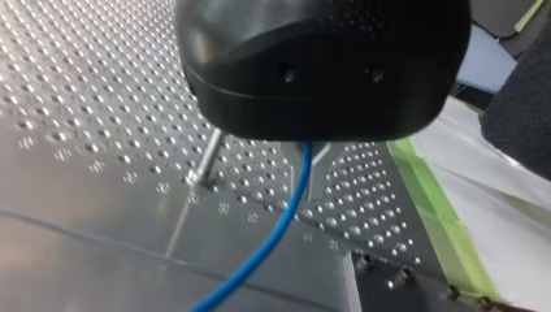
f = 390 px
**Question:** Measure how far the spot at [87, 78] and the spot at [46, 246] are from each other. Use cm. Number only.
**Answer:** 17.2

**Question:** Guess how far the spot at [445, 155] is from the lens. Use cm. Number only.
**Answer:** 52.5

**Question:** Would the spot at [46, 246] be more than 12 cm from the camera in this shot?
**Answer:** Yep

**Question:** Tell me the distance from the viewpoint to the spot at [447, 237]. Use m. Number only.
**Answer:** 0.345

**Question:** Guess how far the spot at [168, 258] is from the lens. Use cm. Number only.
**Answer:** 20.5

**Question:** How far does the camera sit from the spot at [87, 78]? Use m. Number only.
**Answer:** 0.310

